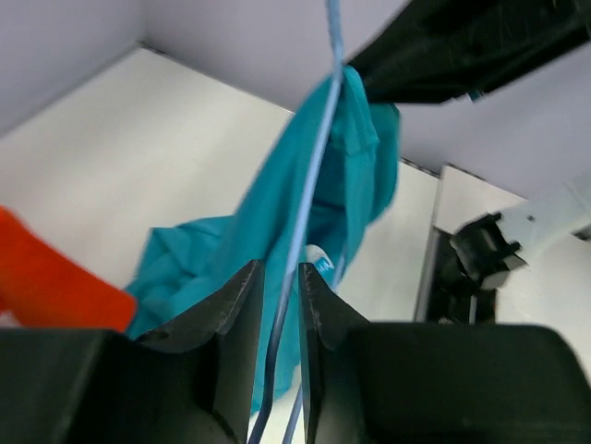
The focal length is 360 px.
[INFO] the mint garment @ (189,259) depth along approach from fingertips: 196 millimetres.
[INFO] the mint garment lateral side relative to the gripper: Left.
